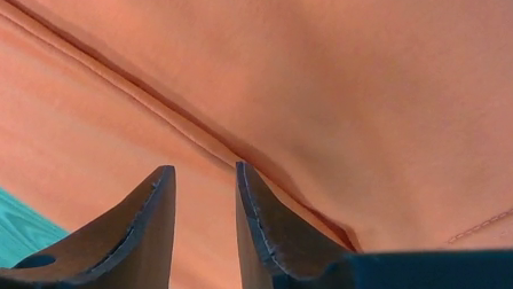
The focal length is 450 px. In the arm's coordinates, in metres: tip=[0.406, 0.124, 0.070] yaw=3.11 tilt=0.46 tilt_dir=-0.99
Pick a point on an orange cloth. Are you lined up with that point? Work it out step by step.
Orange cloth: at (86, 10)
Going straight down, the gripper lands at: (232, 120)
Error right in the picture ~ -0.057 m
Error up in the picture ~ 0.041 m
Picture right, in the arm's axes = (cos(yaw), sin(yaw)) = (cos(3.11), sin(3.11)) = (-1.000, 0.032)
Picture up, in the arm's axes = (-sin(yaw), cos(yaw)) = (-0.032, -1.000)
Move = error right * picture right + error up * picture up = -0.057 * (-1.000, 0.032) + 0.041 * (-0.032, -1.000) = (0.056, -0.043) m
Goal = tip + move = (0.406, 0.124) + (0.056, -0.043) = (0.462, 0.081) m
Length of the move = sqrt(0.056**2 + (-0.043)**2) = 0.071 m
Lined up (within 0.02 m)? 0.071 >= 0.02, so no
